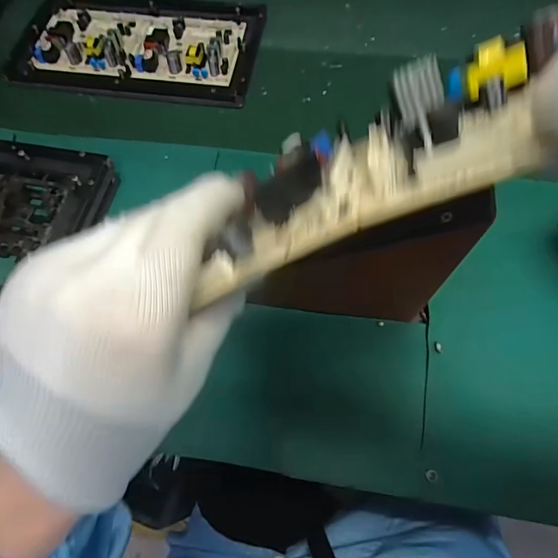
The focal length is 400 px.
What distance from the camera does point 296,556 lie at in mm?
441

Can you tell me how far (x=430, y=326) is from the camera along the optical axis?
0.384 meters

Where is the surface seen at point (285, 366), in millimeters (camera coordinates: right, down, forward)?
(5, 81, 368)

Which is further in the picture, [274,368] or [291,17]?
[291,17]

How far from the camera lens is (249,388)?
356mm

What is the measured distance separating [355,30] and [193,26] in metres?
0.232

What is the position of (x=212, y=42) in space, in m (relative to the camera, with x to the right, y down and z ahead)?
(-0.088, -0.311, 0.545)

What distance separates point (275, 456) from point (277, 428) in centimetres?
2.3

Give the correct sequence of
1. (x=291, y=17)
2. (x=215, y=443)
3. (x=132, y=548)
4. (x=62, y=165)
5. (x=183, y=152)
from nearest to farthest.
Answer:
(x=215, y=443), (x=62, y=165), (x=183, y=152), (x=291, y=17), (x=132, y=548)

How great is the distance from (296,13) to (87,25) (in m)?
0.304

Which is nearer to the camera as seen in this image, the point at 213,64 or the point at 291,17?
the point at 213,64

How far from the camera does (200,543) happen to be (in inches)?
18.62

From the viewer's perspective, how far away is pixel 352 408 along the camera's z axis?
0.365 metres

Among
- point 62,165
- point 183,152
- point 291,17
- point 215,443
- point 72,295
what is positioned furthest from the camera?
point 291,17

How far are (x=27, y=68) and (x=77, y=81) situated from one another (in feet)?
0.242

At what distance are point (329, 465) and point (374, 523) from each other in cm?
20.2

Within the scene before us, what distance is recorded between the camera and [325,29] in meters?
0.602

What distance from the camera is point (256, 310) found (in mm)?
371

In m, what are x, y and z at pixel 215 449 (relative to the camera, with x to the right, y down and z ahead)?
(-0.053, 0.144, 0.331)

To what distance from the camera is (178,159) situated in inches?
19.16

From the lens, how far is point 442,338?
1.235 ft

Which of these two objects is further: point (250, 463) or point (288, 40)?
point (288, 40)
